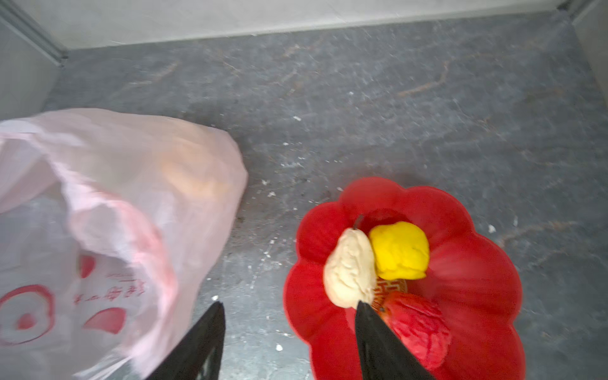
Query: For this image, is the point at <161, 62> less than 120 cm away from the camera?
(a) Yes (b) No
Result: a
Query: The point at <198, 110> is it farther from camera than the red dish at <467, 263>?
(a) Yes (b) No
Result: a
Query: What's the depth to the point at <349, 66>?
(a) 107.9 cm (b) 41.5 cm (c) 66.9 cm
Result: b
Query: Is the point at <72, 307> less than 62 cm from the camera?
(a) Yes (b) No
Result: a
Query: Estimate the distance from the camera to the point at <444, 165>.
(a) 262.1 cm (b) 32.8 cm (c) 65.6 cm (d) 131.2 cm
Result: b
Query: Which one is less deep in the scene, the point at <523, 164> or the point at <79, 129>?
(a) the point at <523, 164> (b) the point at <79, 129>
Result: b
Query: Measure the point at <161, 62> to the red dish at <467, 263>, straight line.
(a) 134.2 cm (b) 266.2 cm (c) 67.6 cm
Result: c
